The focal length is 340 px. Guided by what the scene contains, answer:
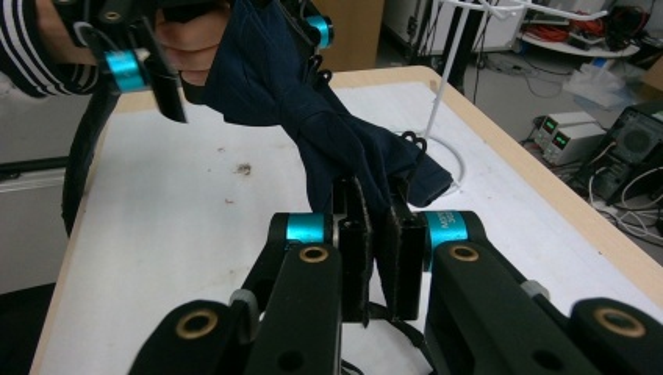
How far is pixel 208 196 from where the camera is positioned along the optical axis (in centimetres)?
38.2

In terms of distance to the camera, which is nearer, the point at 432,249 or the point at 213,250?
the point at 432,249

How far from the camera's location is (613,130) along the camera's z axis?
1.262m

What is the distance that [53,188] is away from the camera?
125.7cm

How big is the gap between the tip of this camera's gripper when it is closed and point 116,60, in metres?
0.119

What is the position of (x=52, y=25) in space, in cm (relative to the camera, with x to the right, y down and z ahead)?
(-18.8, -10.9, 22.8)

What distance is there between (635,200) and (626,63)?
160.3cm

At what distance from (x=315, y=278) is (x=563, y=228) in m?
0.405

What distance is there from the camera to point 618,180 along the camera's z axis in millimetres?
1269

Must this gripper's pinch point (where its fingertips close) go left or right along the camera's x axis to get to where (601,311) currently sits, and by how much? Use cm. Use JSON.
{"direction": "right", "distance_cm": 3.4}

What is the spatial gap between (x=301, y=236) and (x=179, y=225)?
0.306 metres

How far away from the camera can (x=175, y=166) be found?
0.417m

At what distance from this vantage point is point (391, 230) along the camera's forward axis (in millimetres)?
86

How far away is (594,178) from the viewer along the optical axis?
134.7 centimetres

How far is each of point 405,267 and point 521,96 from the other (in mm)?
2263

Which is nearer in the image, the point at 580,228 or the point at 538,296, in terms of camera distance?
the point at 538,296

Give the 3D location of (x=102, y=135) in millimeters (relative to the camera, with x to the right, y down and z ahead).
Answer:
(-312, -70, 458)

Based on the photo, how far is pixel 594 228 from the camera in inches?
15.73

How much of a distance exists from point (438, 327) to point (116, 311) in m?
0.298

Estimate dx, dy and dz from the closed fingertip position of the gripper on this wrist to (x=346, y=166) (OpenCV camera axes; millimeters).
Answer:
(-4, -13, -2)

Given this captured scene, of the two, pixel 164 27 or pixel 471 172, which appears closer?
pixel 164 27

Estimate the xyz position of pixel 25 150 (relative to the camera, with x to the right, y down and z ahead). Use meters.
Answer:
(-1.284, -0.151, 1.415)

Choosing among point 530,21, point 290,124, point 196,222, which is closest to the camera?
point 290,124

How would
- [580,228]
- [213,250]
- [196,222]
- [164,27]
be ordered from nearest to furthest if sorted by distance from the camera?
[164,27] → [213,250] → [196,222] → [580,228]

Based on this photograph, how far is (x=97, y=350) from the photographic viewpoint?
0.845 ft

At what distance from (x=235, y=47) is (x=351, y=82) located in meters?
0.518

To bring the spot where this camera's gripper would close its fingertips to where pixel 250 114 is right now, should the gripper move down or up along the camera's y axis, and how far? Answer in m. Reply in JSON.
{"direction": "up", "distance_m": 0.035}
